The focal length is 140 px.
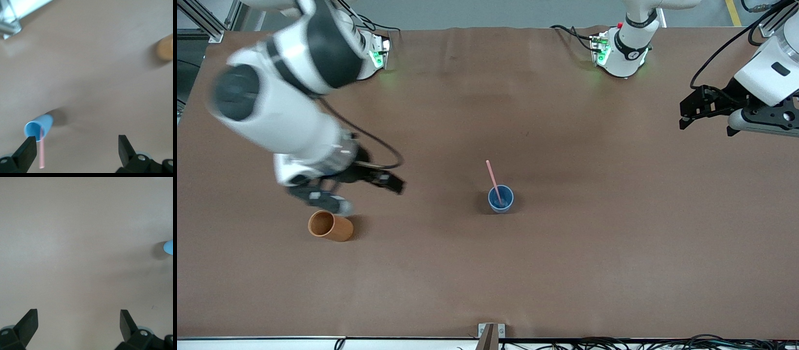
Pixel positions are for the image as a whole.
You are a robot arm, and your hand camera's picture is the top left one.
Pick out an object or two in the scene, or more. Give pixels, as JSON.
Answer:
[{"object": "chopstick", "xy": [41, 153]}, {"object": "blue cup", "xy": [39, 126]}]

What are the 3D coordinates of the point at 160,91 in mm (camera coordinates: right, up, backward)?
(268, -18, -501)

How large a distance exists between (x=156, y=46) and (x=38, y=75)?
0.45 m

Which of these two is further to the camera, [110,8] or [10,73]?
[10,73]

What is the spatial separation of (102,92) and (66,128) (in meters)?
0.22

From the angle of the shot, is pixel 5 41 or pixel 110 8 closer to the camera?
pixel 110 8

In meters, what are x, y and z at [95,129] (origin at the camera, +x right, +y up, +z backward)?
(0.036, -0.178, -0.570)

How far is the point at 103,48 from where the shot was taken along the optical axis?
50.8 cm

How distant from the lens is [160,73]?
490 millimetres

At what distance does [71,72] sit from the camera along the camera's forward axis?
1.786 feet

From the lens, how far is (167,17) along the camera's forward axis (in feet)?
1.49

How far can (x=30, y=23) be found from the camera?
53.8 cm

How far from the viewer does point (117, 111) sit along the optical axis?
21.31 inches

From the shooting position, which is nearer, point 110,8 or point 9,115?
point 110,8

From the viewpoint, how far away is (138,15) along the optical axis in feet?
1.54

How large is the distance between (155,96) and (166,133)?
149 millimetres

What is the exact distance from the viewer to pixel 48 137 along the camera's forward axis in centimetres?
61.3

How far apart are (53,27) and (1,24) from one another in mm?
172
